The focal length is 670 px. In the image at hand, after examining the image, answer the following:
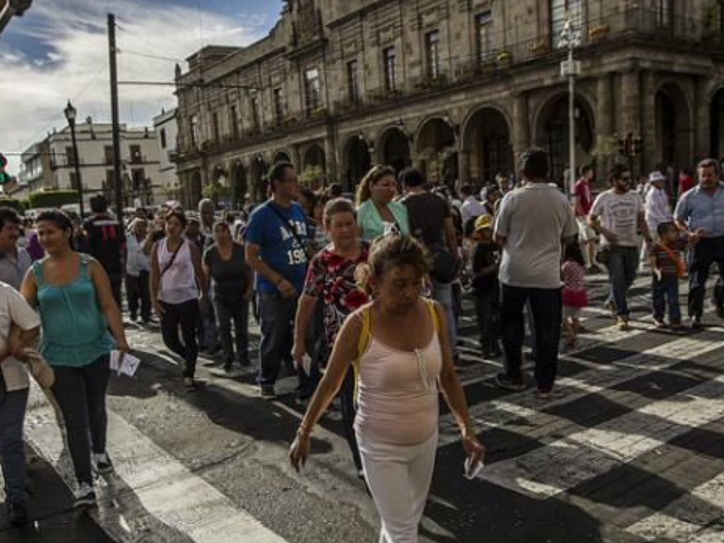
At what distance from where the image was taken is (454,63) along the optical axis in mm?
30982

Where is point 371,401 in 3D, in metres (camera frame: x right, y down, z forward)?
(0.04, 0.55, 2.80)

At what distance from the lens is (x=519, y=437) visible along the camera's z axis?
4.95 m

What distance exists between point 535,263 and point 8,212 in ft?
15.9

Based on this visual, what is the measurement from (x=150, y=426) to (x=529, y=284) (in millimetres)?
3582

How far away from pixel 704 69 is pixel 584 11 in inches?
217

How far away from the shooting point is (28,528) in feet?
12.9

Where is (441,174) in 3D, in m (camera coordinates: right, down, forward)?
(3.67, -4.48, 31.69)

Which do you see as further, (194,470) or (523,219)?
(523,219)

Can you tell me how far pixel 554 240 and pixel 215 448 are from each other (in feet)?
11.0

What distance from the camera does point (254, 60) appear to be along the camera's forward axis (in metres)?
45.3

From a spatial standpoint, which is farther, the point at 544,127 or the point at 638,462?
the point at 544,127

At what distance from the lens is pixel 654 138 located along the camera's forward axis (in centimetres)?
2486

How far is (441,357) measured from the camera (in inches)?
115

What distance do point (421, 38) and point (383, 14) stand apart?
313cm

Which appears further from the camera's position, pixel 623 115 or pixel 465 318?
pixel 623 115

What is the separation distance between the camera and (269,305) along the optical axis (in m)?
6.30

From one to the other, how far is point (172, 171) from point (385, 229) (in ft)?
232

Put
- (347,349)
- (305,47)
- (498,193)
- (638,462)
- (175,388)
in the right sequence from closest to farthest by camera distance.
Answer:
(347,349) < (638,462) < (175,388) < (498,193) < (305,47)

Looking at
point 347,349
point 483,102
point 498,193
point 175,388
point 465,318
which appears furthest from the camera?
point 483,102

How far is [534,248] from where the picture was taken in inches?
233

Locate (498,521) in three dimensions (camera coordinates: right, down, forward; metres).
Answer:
(0.76, 1.40, 3.72)

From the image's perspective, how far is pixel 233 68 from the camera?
4797 centimetres
